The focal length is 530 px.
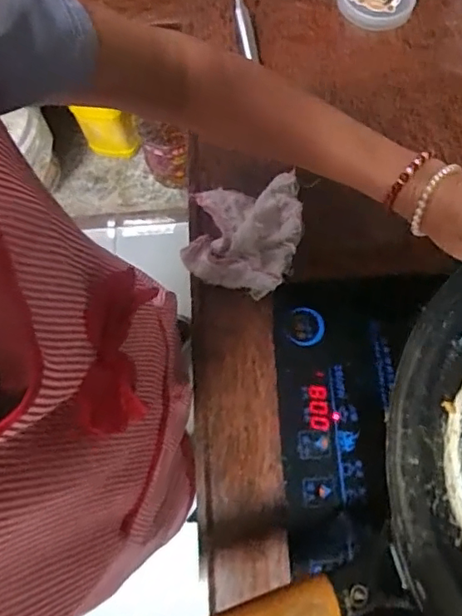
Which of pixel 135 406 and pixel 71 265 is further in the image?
pixel 135 406

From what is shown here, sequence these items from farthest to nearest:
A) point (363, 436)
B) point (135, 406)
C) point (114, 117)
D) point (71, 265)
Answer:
point (114, 117) → point (363, 436) → point (135, 406) → point (71, 265)

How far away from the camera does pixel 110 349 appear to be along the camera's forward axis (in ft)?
1.092

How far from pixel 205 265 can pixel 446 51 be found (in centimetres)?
44.6

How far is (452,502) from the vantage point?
463 mm

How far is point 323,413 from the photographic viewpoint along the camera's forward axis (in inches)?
19.61

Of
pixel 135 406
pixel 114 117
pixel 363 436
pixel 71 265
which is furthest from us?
pixel 114 117

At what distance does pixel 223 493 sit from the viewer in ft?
1.745

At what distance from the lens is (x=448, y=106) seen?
0.595 m

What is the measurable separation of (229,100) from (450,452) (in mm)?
344

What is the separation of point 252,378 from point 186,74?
0.307m

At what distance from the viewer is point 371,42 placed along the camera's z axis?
646 mm

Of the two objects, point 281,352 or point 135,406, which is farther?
point 281,352

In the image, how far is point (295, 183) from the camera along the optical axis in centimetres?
58.2

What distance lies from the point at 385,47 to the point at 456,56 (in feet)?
0.335

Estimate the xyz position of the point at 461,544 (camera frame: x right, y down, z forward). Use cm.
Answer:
(18.4, 17.7, 45.3)

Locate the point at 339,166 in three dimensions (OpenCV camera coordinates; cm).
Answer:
(7.4, -9.7, 34.1)

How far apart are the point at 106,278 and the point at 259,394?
0.261m

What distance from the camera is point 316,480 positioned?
48.0 centimetres

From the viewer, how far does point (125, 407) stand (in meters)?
0.344

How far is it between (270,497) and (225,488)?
0.041 meters

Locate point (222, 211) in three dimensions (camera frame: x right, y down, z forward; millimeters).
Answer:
(-7, -112, 580)

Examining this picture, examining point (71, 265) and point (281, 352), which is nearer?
point (71, 265)
